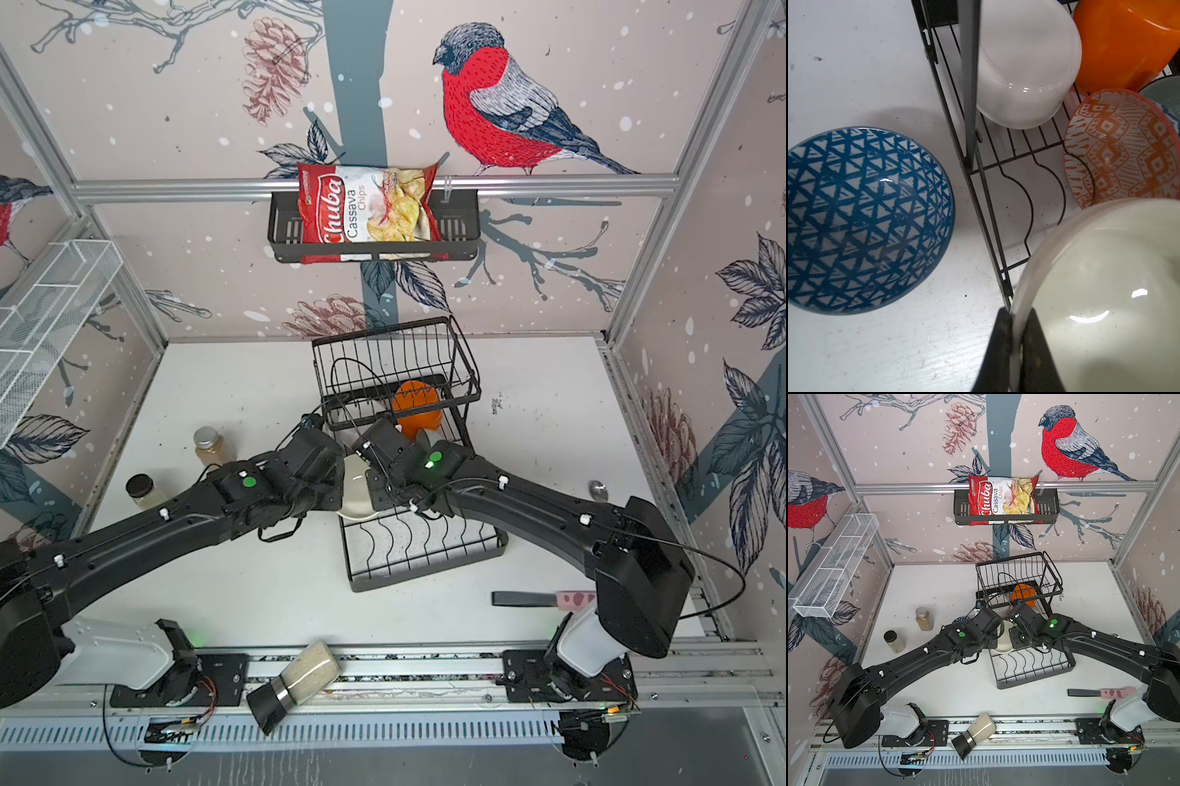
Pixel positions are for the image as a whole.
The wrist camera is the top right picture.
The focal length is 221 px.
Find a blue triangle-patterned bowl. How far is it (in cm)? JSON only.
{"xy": [848, 220], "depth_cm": 18.2}
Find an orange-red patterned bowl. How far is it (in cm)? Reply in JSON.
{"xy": [1123, 145], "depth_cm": 19.6}
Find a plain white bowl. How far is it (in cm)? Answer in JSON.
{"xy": [1126, 288], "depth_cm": 12.7}
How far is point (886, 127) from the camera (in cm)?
22.6
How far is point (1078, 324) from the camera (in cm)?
12.5
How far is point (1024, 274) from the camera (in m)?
0.09
